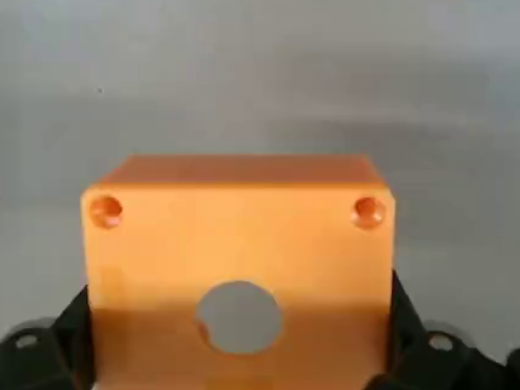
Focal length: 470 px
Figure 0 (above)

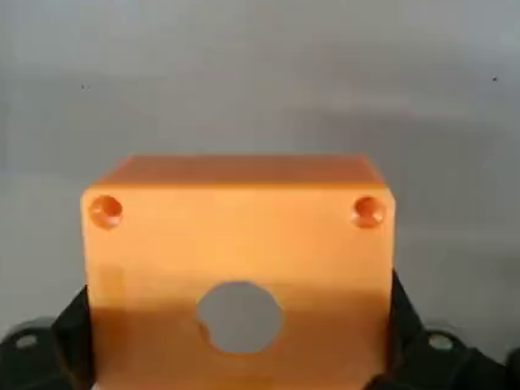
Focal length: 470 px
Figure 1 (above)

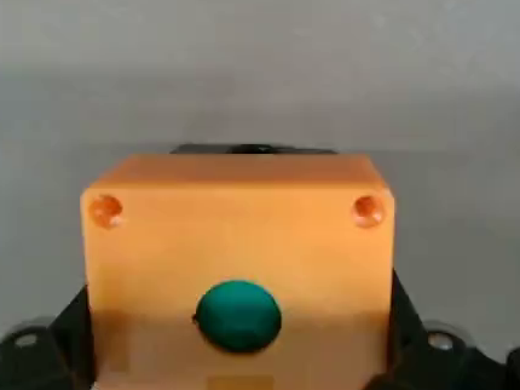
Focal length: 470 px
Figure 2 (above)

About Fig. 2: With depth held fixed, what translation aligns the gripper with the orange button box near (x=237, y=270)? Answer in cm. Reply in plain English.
Just 0.0 centimetres to the left and 2.0 centimetres up.
